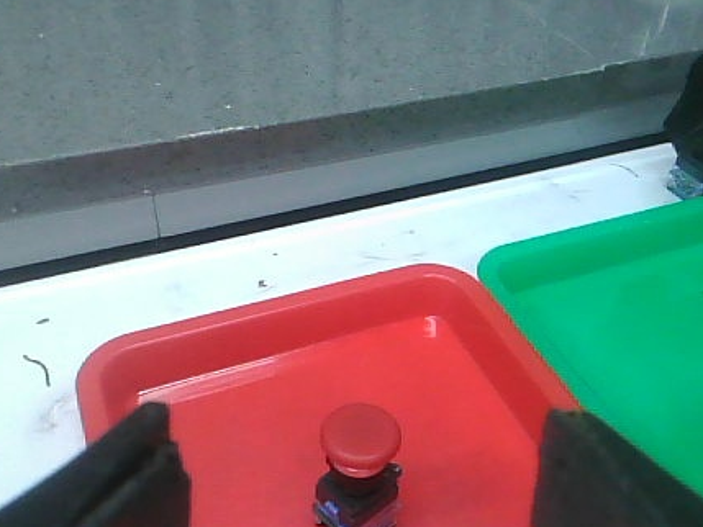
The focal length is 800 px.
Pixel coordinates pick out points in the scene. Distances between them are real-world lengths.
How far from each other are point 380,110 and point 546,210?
0.541ft

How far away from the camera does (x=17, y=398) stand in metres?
0.493

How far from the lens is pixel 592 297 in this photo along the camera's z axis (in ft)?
1.867

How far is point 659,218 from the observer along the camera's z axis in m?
0.601

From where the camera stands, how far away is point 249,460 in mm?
455

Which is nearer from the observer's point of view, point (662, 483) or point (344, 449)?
point (662, 483)

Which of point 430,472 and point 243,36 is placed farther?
point 243,36

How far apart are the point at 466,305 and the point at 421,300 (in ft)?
0.107

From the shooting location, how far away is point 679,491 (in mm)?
87

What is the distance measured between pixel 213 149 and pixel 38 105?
0.424 feet

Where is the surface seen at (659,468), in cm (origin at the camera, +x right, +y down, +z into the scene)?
(3.6, 2.4, 9.2)

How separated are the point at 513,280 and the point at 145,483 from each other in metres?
0.495

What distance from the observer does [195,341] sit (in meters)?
0.497

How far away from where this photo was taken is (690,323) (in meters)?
0.548

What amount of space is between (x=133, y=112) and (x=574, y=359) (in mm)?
349

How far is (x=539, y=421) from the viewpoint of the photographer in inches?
18.11

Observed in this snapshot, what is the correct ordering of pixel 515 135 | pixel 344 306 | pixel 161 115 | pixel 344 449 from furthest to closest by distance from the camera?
pixel 515 135 > pixel 161 115 > pixel 344 306 > pixel 344 449

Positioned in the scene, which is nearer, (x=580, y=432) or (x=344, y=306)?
(x=580, y=432)

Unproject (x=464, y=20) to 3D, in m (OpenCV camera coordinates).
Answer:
(0.101, -0.216, 0.718)

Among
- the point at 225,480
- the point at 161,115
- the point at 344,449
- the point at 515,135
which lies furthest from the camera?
the point at 515,135

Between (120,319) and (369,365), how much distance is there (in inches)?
6.81

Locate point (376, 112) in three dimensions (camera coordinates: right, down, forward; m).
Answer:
(0.018, -0.112, 0.596)

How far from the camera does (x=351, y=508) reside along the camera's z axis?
0.390m
